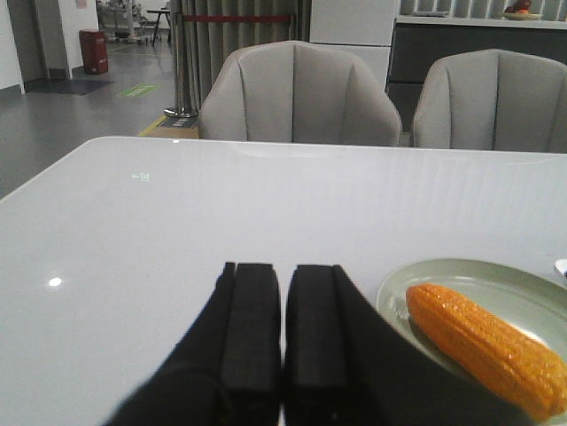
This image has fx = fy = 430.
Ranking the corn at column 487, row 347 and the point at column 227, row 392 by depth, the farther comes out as the corn at column 487, row 347.
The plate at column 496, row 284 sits 426 millimetres from the camera.
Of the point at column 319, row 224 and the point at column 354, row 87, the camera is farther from the point at column 354, row 87.
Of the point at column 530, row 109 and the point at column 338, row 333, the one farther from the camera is the point at column 530, row 109.
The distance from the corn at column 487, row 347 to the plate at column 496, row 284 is 134 millimetres.
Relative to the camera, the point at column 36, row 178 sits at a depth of 648 millimetres.
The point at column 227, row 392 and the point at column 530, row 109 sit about 1235 millimetres from each other.
